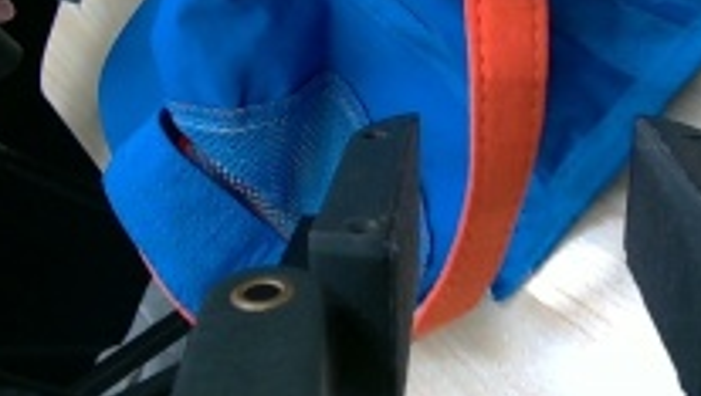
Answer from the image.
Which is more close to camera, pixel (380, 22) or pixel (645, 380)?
pixel (645, 380)
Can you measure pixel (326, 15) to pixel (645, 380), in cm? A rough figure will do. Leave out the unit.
11
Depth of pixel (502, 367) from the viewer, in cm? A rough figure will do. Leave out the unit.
16
